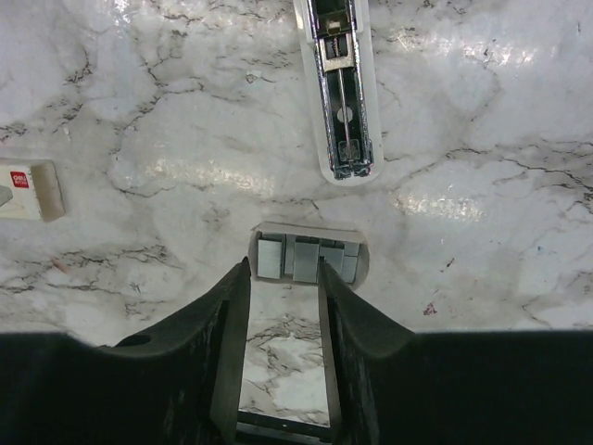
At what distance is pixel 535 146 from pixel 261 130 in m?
0.13

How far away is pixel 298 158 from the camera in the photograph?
179mm

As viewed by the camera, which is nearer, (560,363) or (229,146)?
(560,363)

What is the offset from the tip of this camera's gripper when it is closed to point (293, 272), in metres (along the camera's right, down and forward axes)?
(0.003, 0.005, 0.041)

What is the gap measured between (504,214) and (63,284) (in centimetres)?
25.5

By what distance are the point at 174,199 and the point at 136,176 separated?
0.075 feet

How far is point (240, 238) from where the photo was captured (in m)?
0.20

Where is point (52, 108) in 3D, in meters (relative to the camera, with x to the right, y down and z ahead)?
(-0.124, -0.058, 0.181)

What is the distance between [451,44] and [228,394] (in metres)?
0.16

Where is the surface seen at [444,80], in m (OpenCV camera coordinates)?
(0.064, -0.064, 0.160)

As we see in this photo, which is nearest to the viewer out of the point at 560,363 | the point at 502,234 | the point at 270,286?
the point at 560,363

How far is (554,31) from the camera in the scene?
0.488 ft

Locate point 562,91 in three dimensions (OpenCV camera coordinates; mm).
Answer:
(115, -58, 157)

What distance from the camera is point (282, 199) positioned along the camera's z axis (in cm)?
18.8

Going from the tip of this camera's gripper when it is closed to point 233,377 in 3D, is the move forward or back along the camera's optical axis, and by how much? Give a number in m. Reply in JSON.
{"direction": "back", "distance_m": 0.031}

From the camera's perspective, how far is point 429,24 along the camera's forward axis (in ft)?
0.50

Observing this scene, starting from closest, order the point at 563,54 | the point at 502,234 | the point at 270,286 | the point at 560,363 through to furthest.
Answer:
the point at 560,363, the point at 563,54, the point at 502,234, the point at 270,286

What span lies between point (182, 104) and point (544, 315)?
0.729ft

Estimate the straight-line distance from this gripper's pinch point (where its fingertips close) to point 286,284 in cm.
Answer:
5.9

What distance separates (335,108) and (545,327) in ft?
0.57

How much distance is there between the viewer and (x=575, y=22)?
0.15m

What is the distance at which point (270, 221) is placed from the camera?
0.634 ft

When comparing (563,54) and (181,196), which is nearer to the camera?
(563,54)

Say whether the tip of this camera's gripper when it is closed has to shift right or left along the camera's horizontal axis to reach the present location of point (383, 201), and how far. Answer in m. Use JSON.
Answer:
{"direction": "right", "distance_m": 0.048}

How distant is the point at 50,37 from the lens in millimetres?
168

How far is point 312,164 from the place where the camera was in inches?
7.07
